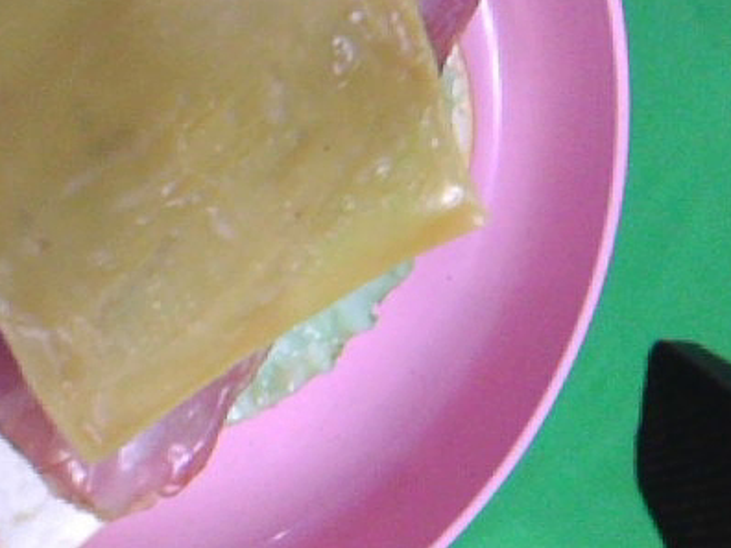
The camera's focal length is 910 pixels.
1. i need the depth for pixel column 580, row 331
I'd estimate 20.6 centimetres.
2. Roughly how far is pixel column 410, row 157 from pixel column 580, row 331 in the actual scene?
Close to 6.0 centimetres.
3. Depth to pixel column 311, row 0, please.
15.5 centimetres or so.
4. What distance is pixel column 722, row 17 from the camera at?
Around 24.9 centimetres.
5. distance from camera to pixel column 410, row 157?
It's about 17.4 centimetres away.
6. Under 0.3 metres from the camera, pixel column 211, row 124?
yep
